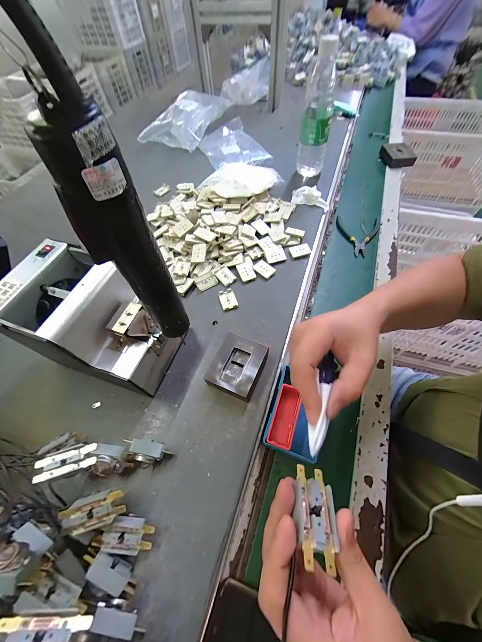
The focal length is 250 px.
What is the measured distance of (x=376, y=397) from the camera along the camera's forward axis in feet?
1.20

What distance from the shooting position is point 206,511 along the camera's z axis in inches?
11.23

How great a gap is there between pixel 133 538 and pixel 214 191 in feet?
1.92

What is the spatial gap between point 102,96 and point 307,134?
1.89 meters

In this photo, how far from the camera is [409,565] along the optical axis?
0.32 metres

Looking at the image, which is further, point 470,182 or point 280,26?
point 470,182

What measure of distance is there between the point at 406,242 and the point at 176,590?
3.388 ft

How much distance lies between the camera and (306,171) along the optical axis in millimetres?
601

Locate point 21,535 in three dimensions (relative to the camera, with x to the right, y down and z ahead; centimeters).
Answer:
(-21.3, 20.8, 24.1)

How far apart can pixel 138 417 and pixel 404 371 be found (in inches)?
19.46

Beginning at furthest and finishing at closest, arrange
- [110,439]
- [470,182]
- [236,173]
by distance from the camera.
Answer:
[470,182], [236,173], [110,439]

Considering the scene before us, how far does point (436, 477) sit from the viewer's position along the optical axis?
12.06 inches

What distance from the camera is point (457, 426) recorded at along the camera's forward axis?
321 millimetres

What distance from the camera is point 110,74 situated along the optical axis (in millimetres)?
1656

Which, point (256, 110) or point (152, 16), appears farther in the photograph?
point (152, 16)

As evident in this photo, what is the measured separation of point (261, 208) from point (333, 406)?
445 mm

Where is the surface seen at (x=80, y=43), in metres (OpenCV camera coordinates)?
(-1.119, -1.932, 1.727)

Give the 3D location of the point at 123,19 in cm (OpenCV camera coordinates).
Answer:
(-74.5, -191.0, 157.3)

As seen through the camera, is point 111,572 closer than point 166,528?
Yes

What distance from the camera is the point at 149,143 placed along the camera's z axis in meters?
0.69

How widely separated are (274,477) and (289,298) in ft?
0.90

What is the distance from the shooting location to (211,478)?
0.986 ft

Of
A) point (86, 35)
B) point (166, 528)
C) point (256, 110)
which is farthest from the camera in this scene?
point (86, 35)
